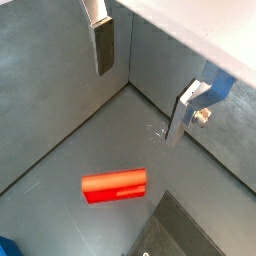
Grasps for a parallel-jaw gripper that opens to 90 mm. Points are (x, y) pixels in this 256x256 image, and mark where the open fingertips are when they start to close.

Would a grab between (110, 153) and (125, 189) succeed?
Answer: No

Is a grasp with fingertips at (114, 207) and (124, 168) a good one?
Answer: Yes

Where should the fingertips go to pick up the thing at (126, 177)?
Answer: [[97, 217], [127, 163]]

